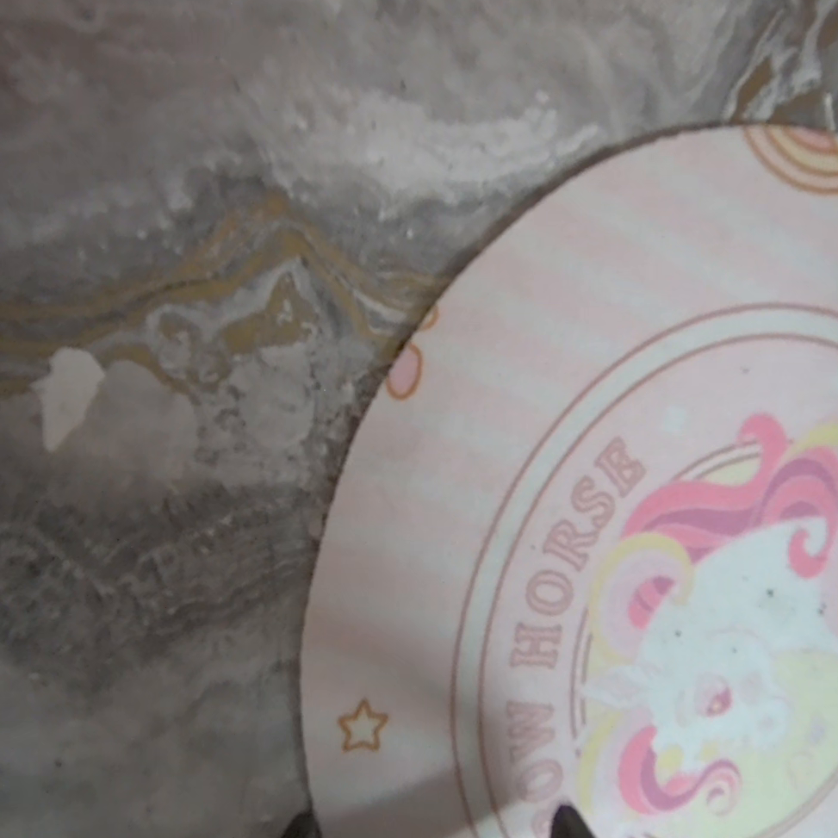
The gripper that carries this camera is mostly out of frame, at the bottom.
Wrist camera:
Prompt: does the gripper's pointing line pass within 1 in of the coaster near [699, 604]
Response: Nope.

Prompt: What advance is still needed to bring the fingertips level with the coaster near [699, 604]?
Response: 23 mm.

